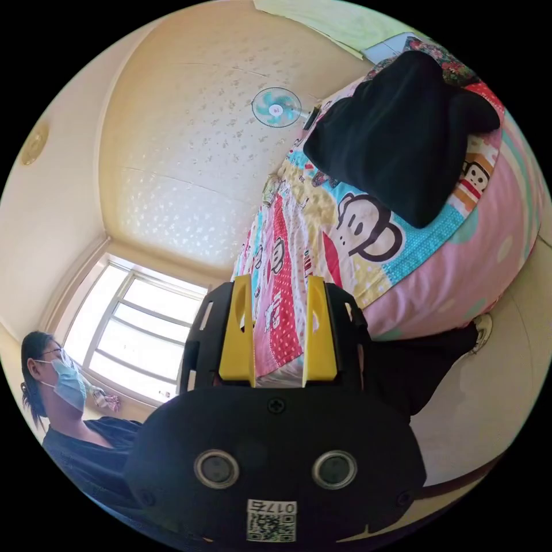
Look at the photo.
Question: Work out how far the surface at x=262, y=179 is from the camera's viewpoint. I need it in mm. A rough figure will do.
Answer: 1466 mm

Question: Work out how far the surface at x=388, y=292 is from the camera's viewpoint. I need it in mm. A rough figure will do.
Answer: 170 mm

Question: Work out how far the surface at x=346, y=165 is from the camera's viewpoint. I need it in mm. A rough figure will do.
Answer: 208 mm

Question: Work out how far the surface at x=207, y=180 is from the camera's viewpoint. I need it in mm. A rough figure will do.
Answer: 1433 mm

